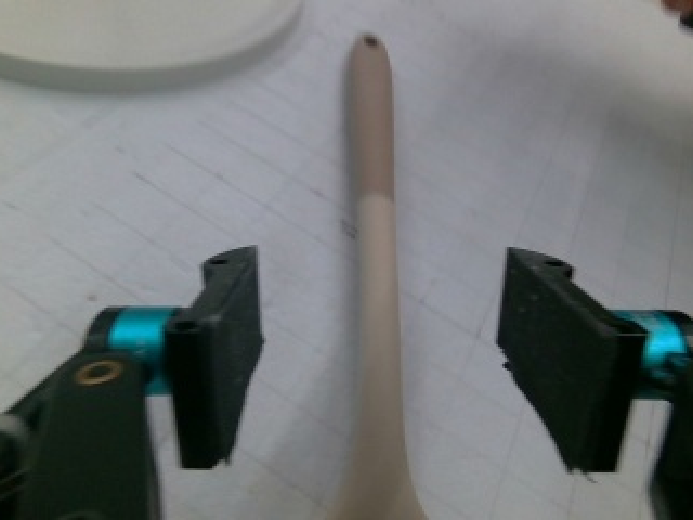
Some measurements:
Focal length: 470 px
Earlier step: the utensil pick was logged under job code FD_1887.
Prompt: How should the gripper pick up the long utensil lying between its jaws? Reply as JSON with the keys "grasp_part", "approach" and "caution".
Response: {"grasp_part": "the narrow handle shaft", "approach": "close the jaws from the left and right sides of the shaft", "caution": "grip firmly enough that it does not swivel when lifted"}

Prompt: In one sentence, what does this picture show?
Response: A beige utensil with a darker, rounded handle end lies on a white, faintly lined surface between two black gripper jaws with teal parts, with part of a pale round-edged object at the top left.

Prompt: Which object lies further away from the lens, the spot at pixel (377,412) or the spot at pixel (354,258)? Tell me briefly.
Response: The spot at pixel (354,258) lies farther out.

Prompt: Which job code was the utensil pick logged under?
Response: FD_1887

